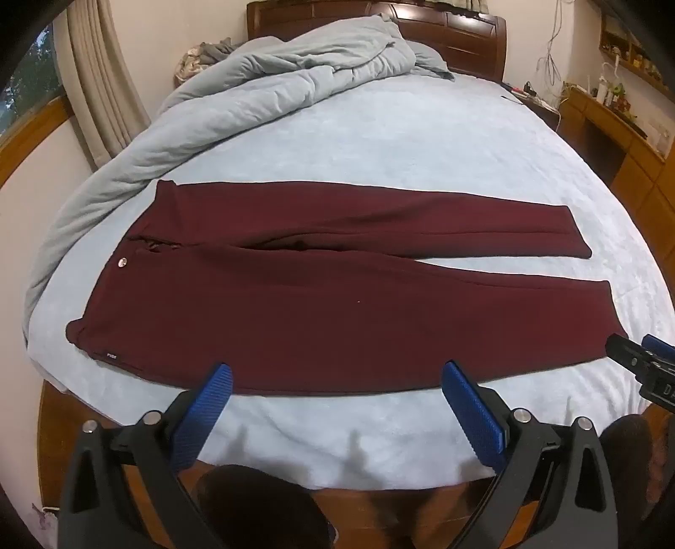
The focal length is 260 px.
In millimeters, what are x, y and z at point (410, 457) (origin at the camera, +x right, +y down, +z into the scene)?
(70, 160, 206)

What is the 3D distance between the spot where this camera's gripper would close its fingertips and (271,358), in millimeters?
142

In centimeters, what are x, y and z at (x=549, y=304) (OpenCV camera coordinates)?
(29.9, 2.2, 27.9)

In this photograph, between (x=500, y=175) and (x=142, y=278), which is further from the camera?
(x=500, y=175)

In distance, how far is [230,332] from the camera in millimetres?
264

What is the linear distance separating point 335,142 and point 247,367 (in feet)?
1.68

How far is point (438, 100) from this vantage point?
747mm

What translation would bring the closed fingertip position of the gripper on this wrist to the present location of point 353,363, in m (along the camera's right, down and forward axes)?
(0.016, 0.038, 0.120)

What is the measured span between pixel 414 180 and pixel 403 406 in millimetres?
387

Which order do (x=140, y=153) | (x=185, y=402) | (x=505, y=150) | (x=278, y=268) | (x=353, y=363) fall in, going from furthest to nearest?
(x=505, y=150) → (x=140, y=153) → (x=278, y=268) → (x=353, y=363) → (x=185, y=402)

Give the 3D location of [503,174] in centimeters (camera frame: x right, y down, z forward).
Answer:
(37.9, -26.0, 46.7)

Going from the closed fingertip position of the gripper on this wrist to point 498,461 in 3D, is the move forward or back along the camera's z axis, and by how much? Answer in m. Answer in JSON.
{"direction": "back", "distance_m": 0.075}

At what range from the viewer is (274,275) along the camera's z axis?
30.2 centimetres

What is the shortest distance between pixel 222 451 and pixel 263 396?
0.242 feet

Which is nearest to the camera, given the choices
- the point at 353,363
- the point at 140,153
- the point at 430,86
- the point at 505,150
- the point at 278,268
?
the point at 353,363

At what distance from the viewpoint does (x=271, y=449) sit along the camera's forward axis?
0.686ft

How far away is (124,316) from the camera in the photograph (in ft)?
0.87

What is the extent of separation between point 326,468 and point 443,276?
9.91 inches

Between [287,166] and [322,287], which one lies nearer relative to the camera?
[322,287]

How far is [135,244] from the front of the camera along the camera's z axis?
33.6 cm

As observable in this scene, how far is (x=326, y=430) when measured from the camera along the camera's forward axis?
0.727ft

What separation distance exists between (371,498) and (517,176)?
26.16 inches

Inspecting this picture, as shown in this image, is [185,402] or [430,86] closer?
[185,402]

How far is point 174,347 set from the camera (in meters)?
0.25

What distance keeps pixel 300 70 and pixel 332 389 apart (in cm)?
95.5

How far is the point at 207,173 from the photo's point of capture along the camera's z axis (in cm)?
48.0

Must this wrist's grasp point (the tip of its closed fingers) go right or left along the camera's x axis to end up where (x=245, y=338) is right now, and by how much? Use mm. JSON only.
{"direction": "left", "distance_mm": 97}
